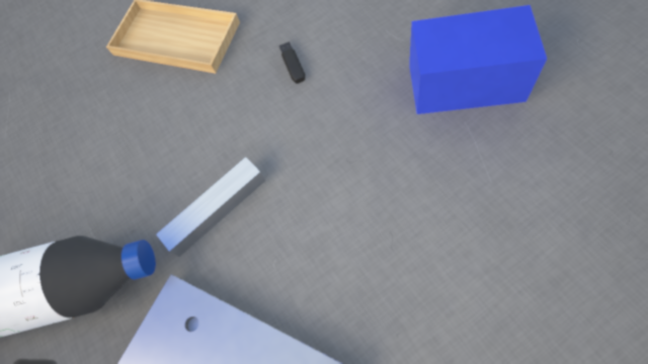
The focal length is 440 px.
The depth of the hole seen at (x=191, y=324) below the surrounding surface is 0.7 cm.
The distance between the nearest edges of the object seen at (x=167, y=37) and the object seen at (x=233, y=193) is 12.4 cm.
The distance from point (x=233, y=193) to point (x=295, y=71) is 14.4 cm.
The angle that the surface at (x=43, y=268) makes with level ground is 1°.
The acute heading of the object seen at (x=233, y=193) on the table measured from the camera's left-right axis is 43°.
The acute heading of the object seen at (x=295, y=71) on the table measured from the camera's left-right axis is 70°.
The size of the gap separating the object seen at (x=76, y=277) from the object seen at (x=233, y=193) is 0.9 cm.
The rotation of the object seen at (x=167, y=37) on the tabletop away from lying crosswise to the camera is 17°.
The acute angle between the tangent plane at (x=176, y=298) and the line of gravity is 90°.
